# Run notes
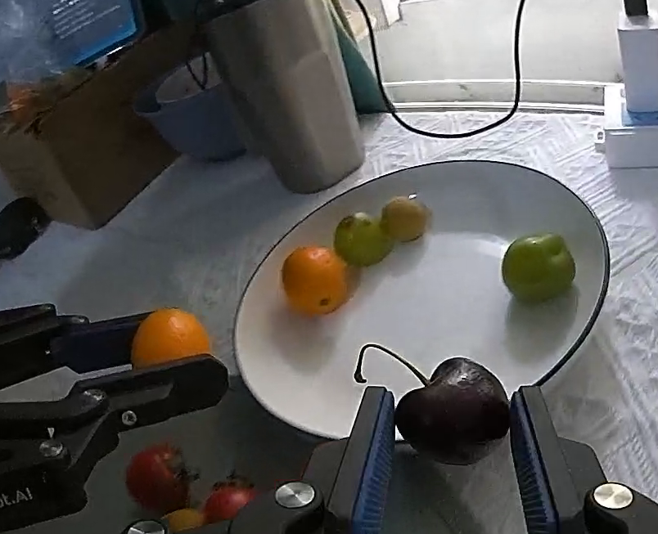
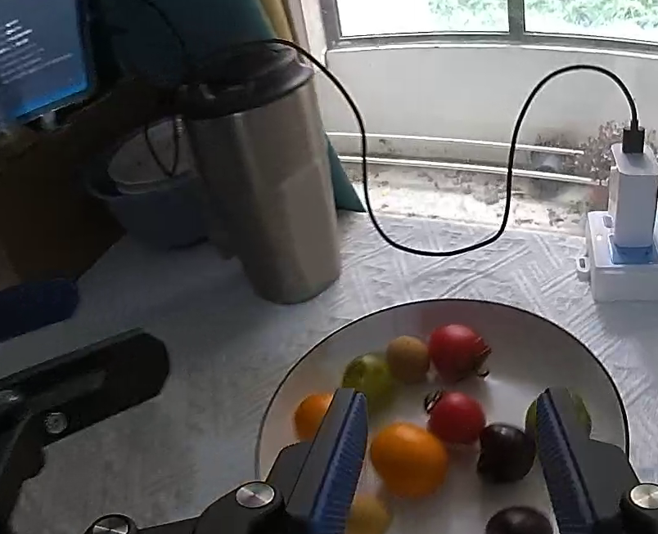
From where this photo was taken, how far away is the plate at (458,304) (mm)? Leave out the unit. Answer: 278
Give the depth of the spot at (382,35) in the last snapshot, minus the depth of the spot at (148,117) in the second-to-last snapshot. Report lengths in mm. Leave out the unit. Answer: 1407
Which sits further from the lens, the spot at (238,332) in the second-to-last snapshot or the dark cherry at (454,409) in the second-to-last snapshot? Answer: spot at (238,332) in the second-to-last snapshot
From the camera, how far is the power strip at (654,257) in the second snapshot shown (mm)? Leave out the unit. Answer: 267
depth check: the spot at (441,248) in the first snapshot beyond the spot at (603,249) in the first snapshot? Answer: Yes.
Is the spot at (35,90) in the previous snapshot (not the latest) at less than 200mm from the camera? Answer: No.
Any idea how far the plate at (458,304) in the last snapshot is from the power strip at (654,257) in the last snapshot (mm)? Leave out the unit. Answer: 132
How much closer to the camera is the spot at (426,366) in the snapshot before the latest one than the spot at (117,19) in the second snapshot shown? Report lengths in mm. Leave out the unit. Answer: 270
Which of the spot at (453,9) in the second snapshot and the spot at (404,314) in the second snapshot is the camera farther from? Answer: spot at (453,9) in the second snapshot
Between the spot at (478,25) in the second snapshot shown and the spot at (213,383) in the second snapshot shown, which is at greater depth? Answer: spot at (478,25) in the second snapshot shown
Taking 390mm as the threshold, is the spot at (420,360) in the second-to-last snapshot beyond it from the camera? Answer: No.
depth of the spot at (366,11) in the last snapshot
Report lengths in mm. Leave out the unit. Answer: 1805
